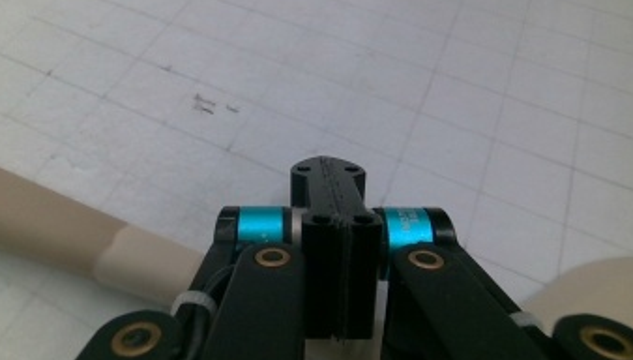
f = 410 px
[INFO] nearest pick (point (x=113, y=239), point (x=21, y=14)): point (x=113, y=239)
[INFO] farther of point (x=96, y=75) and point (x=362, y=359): point (x=96, y=75)
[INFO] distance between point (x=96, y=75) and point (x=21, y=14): 1.9 in
